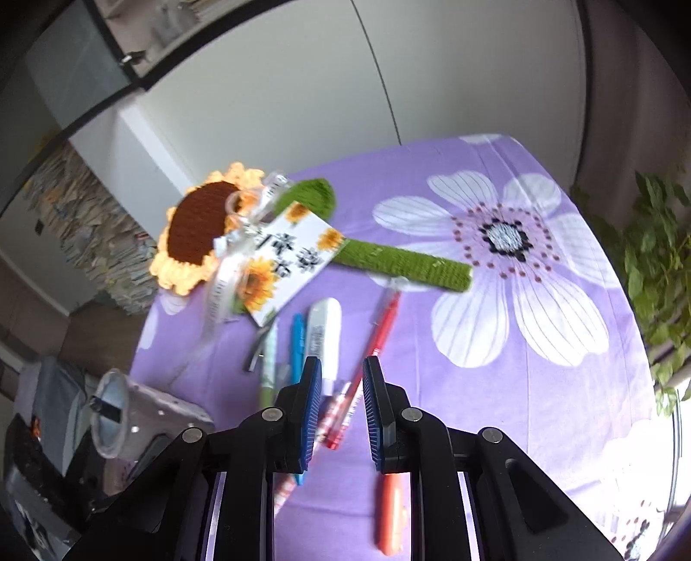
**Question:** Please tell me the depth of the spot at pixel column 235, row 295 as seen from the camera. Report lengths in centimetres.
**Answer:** 23.6 cm

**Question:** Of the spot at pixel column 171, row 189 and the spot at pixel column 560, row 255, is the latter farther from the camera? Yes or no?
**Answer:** no

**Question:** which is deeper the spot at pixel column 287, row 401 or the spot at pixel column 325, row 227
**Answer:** the spot at pixel column 325, row 227

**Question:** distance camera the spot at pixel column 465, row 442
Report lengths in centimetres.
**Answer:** 6.8 cm

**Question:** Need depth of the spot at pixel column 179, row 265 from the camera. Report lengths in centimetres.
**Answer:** 29.4 cm

